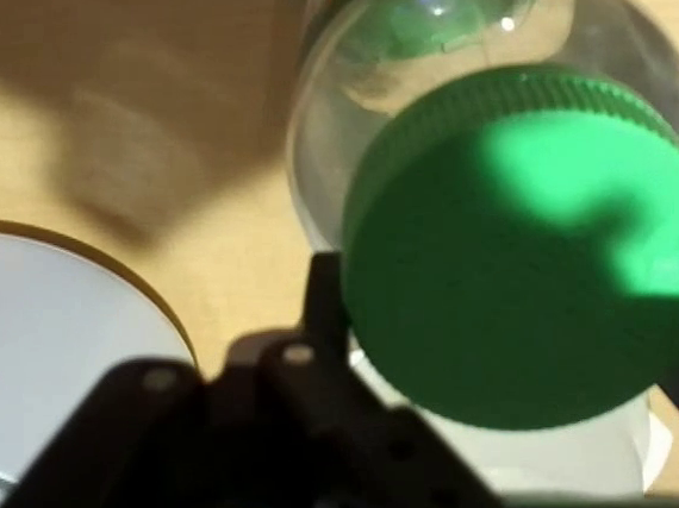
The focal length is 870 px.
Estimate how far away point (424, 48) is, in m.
0.152
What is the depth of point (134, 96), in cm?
52.5
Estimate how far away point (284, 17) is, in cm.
50.0
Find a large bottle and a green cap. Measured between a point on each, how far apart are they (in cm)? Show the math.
Large bottle: pixel (496, 143), depth ≈ 12.2 cm
Green cap: pixel (537, 226), depth ≈ 12.7 cm
Offset across the image ≈ 1.4 cm
Depth offset = 12.7 − 12.2 = 0.5 cm
Distance = √(offset across the image² + depth offset²) = √(1.4² + 0.5²) = 1.5 cm
